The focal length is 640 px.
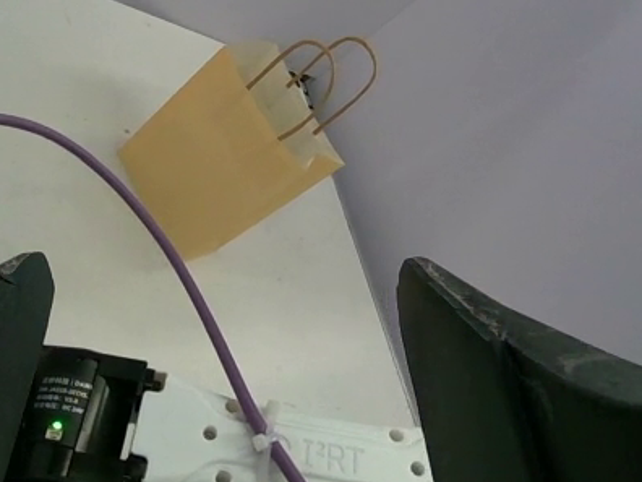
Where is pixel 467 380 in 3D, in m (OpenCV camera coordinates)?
(0.023, 0.022, 0.108)

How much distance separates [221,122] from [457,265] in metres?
0.47

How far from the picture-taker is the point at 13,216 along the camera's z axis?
57.7cm

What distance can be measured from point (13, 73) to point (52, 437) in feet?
1.62

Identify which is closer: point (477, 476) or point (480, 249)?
point (477, 476)

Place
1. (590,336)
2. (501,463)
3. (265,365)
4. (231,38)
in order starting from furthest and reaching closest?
(231,38), (590,336), (265,365), (501,463)

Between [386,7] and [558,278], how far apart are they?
493 mm

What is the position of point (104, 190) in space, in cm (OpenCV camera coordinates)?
(-23.6, -5.5, 67.2)

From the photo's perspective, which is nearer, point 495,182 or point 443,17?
point 495,182

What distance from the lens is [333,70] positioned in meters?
1.06

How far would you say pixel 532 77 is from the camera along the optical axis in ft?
2.93

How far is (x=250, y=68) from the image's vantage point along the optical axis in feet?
2.13

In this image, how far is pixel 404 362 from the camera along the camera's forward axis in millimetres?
949

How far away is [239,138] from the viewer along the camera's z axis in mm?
600

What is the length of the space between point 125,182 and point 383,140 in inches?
18.83

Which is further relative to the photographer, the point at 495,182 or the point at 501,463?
the point at 495,182

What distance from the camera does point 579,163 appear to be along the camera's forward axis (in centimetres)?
84.9

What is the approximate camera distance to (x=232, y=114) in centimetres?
59.4

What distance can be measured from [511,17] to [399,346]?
1.634 ft

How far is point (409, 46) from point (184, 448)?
0.85 metres

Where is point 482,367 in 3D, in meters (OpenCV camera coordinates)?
(0.024, 0.019, 0.102)

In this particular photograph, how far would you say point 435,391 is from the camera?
12.5 cm

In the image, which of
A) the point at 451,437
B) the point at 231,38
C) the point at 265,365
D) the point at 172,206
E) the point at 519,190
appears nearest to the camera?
the point at 451,437
